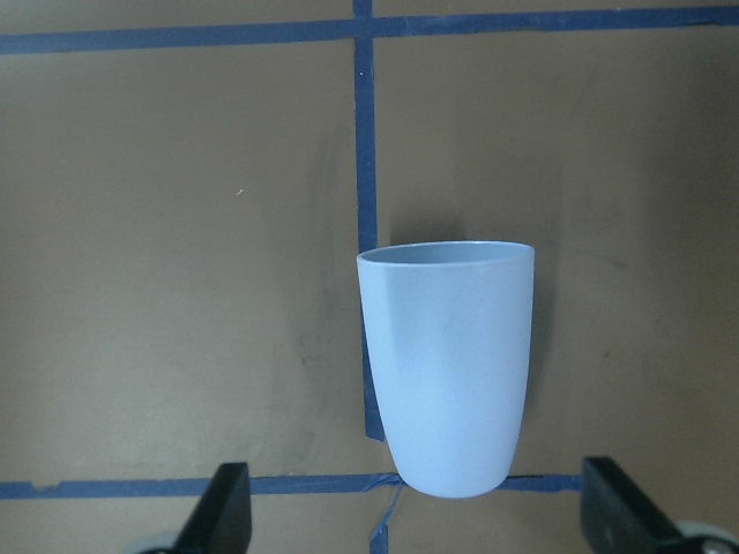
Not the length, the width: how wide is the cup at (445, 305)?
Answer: Approximately 6.7 cm.
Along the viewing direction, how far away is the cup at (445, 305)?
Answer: Approximately 20.8 cm.
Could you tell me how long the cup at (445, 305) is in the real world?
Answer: Approximately 11.8 cm.
